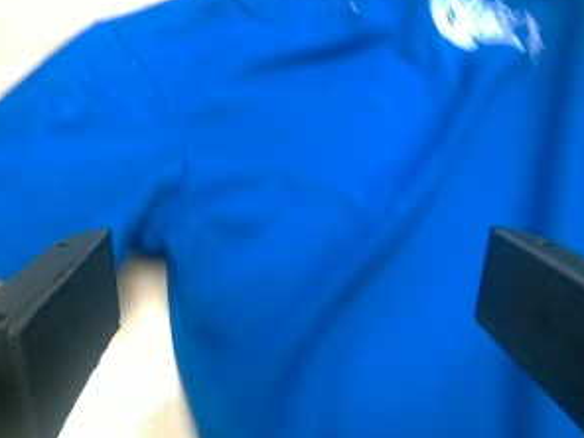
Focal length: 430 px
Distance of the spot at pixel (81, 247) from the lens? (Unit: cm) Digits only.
8.0
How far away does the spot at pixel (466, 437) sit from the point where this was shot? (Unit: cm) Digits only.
15.1
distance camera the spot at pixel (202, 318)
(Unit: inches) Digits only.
6.0
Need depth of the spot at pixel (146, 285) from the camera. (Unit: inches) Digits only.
6.2
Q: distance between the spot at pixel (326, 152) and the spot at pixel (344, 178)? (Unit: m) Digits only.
0.016
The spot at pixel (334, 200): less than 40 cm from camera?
yes
